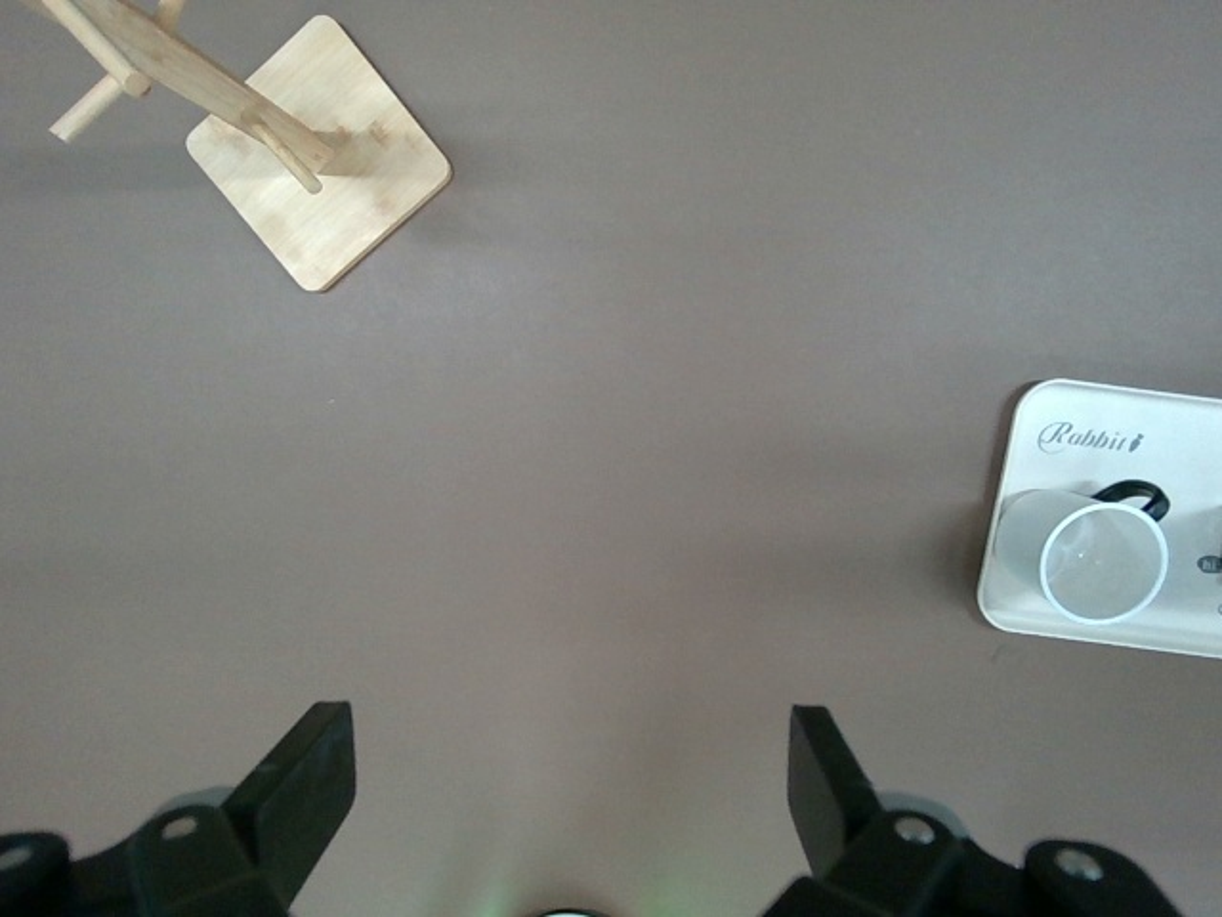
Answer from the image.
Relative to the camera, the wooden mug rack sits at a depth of 57.5cm.
